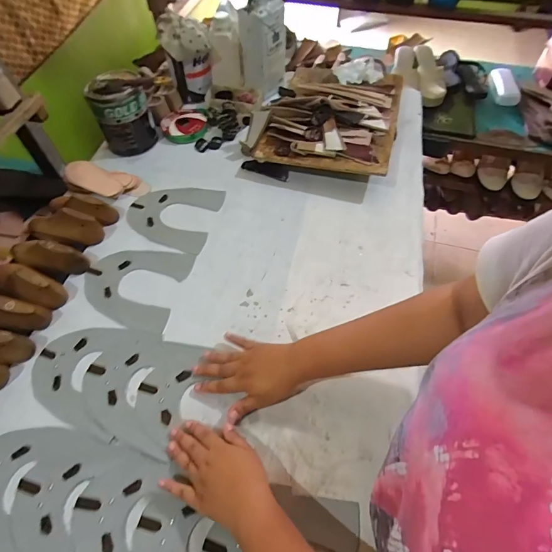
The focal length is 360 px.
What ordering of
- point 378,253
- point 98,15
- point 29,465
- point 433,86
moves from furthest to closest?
point 98,15
point 433,86
point 378,253
point 29,465

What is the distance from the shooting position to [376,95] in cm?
77.6

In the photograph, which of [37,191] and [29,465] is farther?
[37,191]

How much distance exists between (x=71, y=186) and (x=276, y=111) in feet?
1.388

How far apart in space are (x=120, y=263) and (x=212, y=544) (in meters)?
0.429

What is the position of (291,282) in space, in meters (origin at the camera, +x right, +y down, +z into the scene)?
(0.025, 0.011, 0.592)

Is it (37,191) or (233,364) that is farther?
(37,191)

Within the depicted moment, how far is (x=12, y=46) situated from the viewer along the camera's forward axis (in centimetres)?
99.2

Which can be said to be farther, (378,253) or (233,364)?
(378,253)

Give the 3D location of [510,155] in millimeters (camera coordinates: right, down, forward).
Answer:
(679, -349, 1038)

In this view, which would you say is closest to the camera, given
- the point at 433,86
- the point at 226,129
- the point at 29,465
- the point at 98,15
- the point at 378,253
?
the point at 29,465

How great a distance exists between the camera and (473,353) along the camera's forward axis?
8.82 inches

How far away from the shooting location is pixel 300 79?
0.864 m

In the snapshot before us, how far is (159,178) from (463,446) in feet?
2.310

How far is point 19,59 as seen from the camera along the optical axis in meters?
1.015

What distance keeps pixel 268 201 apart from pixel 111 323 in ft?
1.144

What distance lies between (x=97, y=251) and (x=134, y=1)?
1.452m

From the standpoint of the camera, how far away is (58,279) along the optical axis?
0.610 m

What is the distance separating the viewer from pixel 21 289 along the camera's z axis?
1.798 ft

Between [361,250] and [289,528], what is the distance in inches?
16.92

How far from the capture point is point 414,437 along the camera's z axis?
0.268 m

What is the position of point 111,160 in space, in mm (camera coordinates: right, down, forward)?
(-342, -241, 746)

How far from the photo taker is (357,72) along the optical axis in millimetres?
824
